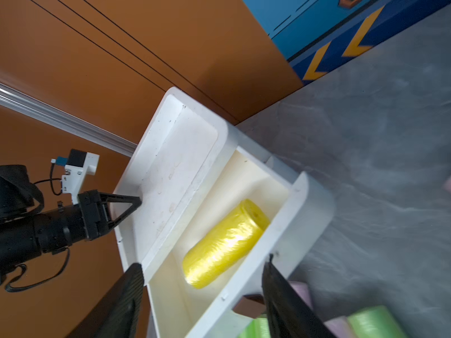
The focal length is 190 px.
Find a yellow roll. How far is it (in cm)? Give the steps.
Location: (231, 238)
Opposite edges: (186, 280), (262, 211)
Size in the image = √((262 - 186)² + (280 - 211)²) = 103 px
Actual size ≈ 13.8 cm
Depth = focal length · actual size / size in the image = 190 · 13.8 / 103 = 25.5 cm
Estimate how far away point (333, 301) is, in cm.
29.5
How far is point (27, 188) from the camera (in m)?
0.270
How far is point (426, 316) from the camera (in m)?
0.228
